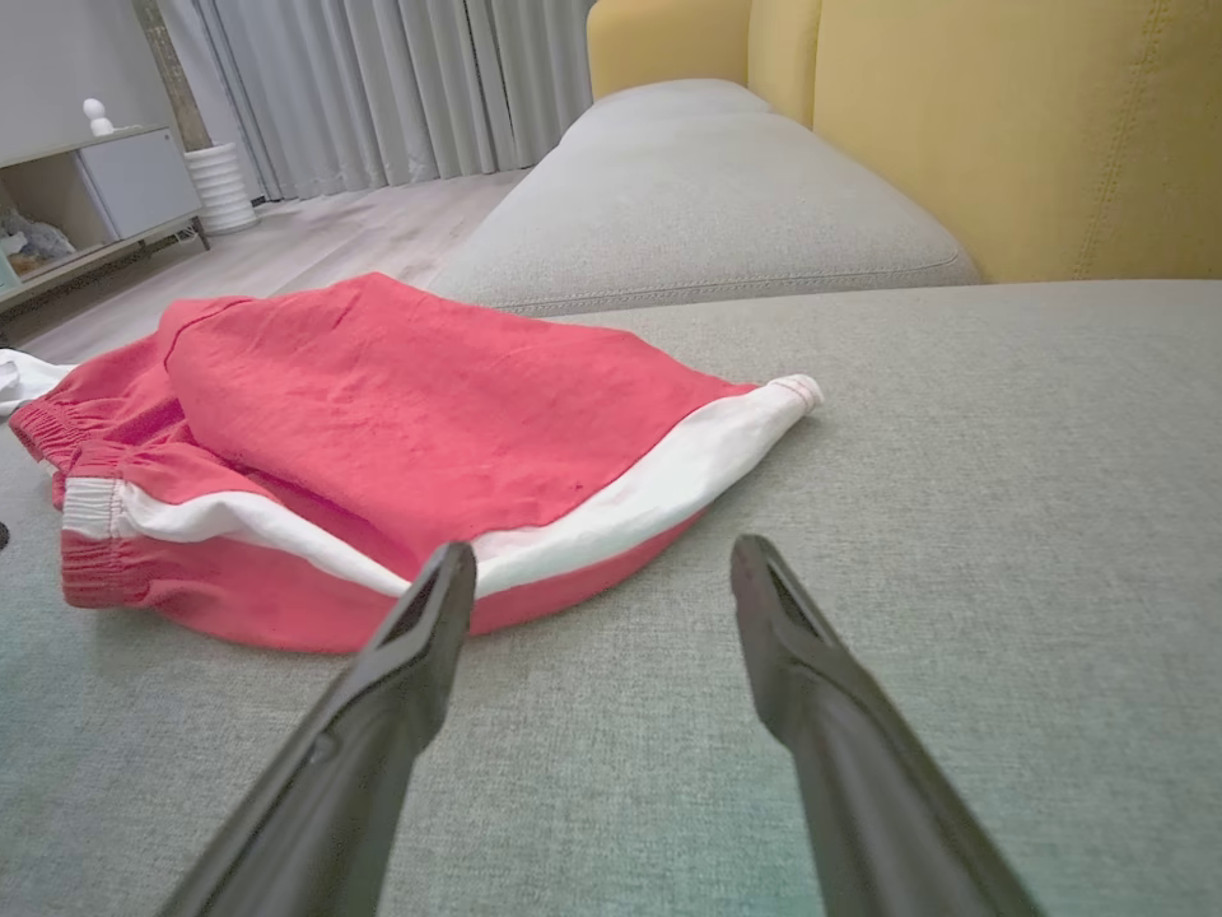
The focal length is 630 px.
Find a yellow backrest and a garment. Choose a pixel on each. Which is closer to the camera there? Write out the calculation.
Yellow backrest: pixel (1127, 138), depth ≈ 44.2 cm
Garment: pixel (363, 422), depth ≈ 23.8 cm
Depths: 23.8 < 44.2
Answer: garment
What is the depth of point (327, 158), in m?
3.469
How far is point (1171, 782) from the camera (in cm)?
14.1
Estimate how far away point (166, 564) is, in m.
0.203
